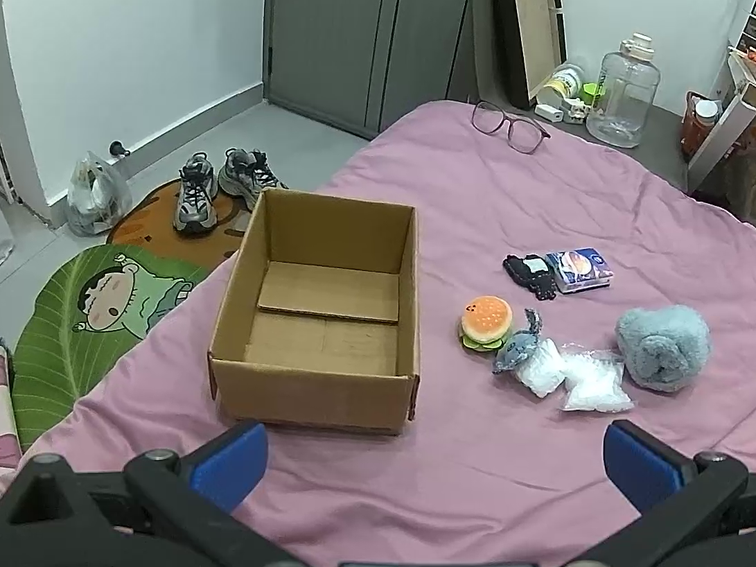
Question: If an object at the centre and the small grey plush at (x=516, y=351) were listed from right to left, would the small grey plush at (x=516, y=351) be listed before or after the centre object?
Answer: Before

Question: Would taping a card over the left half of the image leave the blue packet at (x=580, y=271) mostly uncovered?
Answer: Yes

